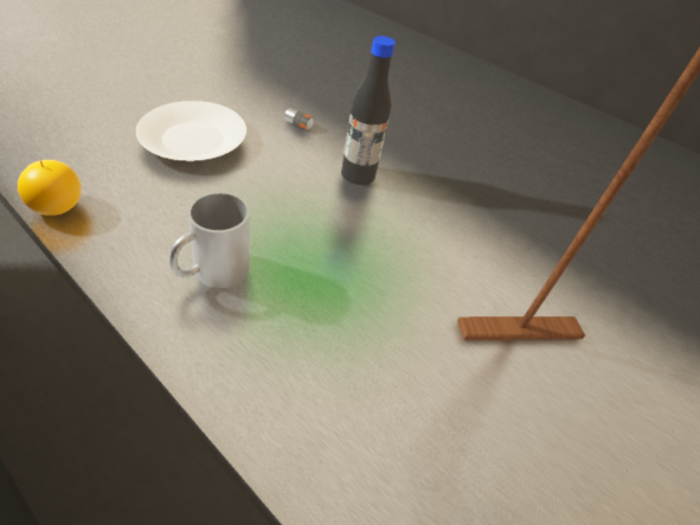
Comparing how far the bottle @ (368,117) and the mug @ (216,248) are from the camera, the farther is the bottle.
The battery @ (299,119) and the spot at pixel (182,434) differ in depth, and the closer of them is the battery @ (299,119).
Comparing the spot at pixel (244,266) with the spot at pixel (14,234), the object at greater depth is the spot at pixel (14,234).
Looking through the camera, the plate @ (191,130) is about 85.1 cm away.
